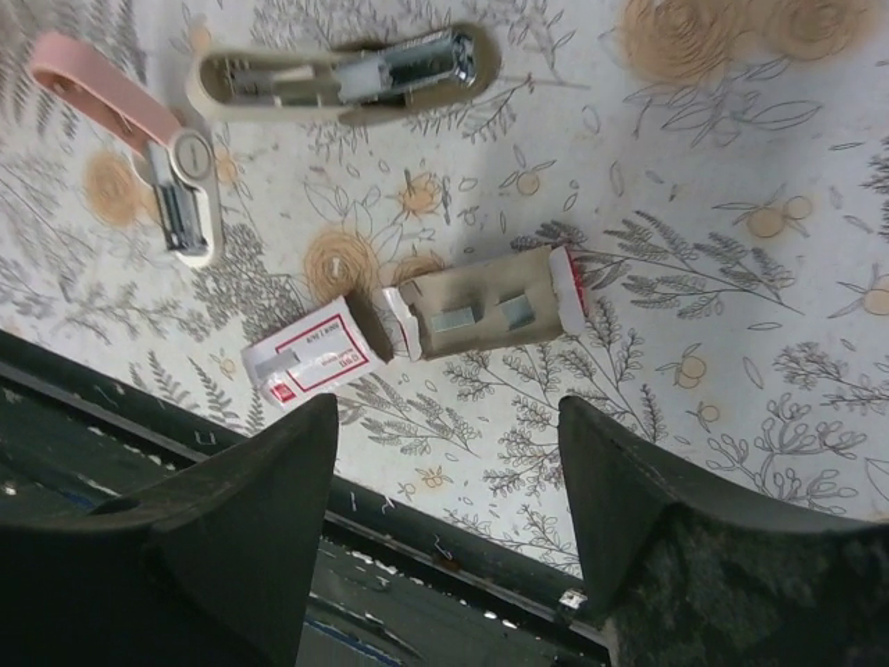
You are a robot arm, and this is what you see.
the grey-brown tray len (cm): 8.0
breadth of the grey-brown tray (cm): 3.8
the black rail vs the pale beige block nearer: pale beige block
